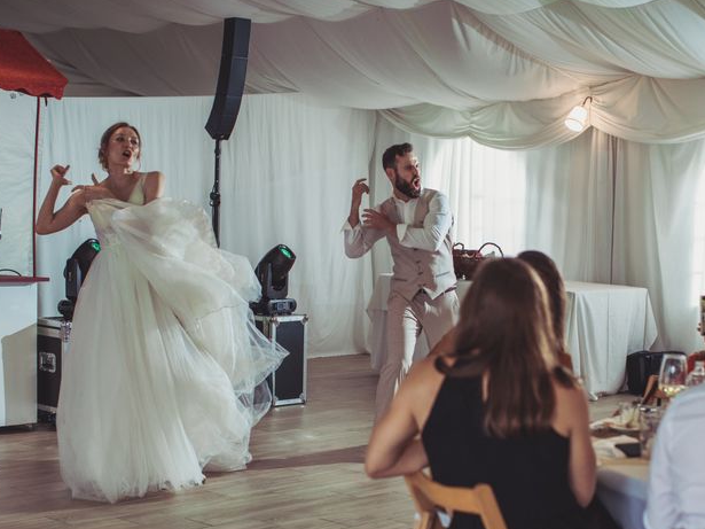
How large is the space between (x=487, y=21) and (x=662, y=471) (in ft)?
16.3

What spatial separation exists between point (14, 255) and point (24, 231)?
6.4 inches

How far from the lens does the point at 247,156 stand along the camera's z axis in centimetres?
957

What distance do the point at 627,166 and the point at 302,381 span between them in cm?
327

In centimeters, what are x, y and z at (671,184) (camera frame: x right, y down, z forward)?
(247, -62, 799)

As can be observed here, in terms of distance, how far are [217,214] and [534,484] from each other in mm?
5306

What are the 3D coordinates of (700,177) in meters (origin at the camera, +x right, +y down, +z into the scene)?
(2.63, -0.66, 7.78)

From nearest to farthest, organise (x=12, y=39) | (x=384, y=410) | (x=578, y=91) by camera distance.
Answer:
(x=384, y=410), (x=12, y=39), (x=578, y=91)

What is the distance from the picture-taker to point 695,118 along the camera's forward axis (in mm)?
7289

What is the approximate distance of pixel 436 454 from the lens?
2.29 meters

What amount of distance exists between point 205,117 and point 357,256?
3984mm

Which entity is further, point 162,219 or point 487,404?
point 162,219

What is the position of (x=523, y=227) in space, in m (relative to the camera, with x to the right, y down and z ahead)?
(1.53, -0.33, 9.24)

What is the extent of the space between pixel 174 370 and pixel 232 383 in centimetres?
45

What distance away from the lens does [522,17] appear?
20.9 ft

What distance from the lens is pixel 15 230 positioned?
6423mm

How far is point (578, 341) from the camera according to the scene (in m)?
7.56

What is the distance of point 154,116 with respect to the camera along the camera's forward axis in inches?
353

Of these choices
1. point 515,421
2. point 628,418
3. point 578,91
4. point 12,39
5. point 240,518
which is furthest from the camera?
point 578,91

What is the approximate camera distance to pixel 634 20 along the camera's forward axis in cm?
605

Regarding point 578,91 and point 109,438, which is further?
point 578,91

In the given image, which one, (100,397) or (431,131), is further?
(431,131)

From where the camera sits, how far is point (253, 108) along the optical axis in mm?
9579
